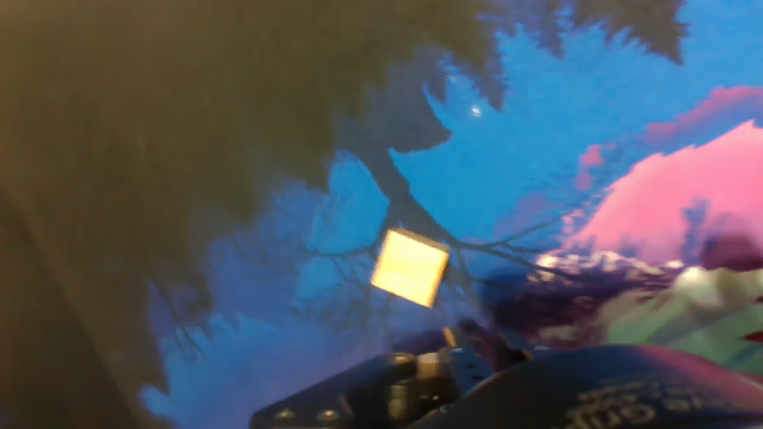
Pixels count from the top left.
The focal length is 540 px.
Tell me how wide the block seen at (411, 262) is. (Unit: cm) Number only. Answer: 3.3
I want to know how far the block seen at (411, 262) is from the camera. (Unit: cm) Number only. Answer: 27.0
